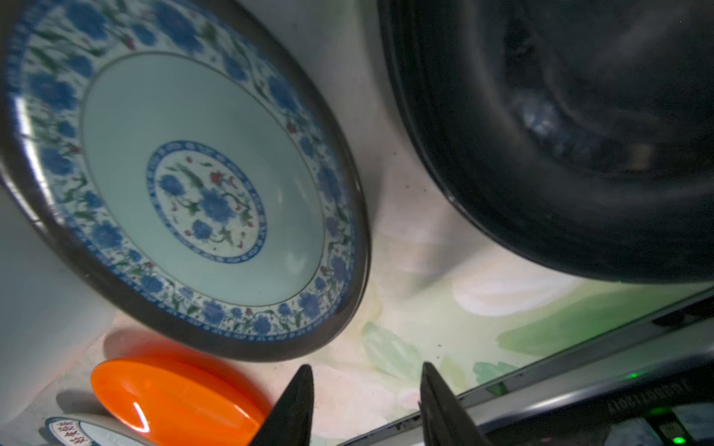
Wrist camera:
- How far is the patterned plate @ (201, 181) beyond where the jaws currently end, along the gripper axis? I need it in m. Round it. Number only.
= 0.04
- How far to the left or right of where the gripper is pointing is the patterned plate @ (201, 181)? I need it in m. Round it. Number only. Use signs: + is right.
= -0.07
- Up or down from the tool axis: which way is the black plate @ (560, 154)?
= up
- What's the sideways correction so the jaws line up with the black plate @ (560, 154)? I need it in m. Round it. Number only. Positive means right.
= +0.06
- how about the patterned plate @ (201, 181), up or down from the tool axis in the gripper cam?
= up
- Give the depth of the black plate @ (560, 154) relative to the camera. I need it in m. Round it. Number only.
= 0.08
